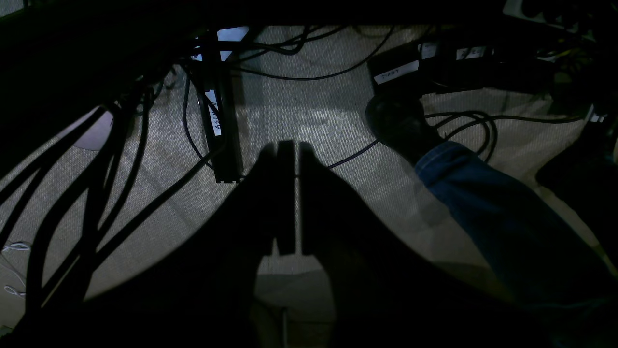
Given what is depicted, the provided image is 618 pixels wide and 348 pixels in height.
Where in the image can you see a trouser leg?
[482, 208]

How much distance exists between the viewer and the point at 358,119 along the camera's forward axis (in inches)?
23.93
